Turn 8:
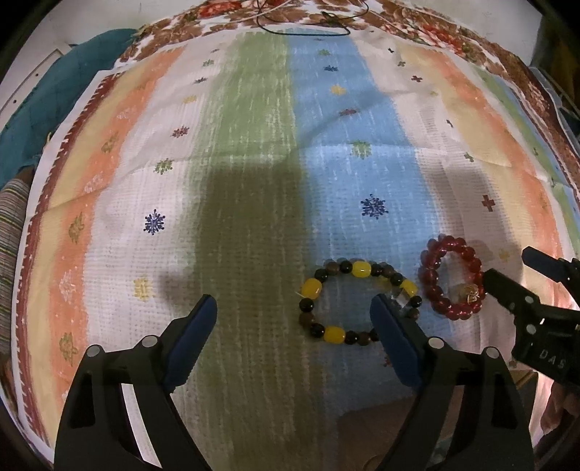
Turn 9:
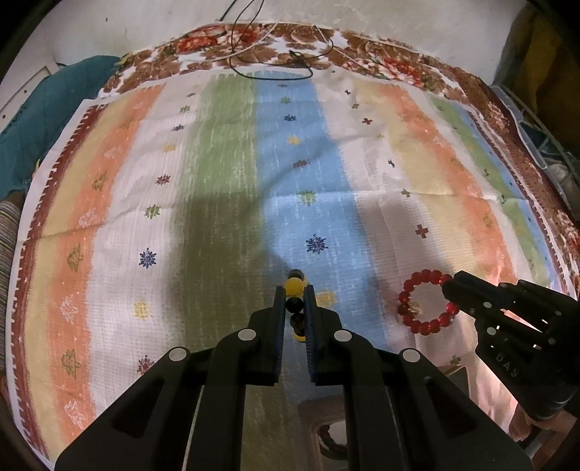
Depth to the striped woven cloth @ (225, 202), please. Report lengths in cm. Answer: Somewhere near 25.0 cm.
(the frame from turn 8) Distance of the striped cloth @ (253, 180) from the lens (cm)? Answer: Estimated at 18.1 cm.
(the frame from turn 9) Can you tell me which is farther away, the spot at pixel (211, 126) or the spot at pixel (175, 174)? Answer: The spot at pixel (211, 126) lies farther out.
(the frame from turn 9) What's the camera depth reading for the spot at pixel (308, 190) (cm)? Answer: Around 26.5 cm.
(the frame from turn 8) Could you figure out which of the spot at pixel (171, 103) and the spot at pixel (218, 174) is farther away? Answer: Farther: the spot at pixel (171, 103)
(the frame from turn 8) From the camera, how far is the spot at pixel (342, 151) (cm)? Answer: Approximately 19.0 cm.
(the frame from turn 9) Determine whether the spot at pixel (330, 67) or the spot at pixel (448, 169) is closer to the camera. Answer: The spot at pixel (448, 169), by the look of it.
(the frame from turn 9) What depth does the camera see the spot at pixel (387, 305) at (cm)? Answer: It's 21.3 cm away.
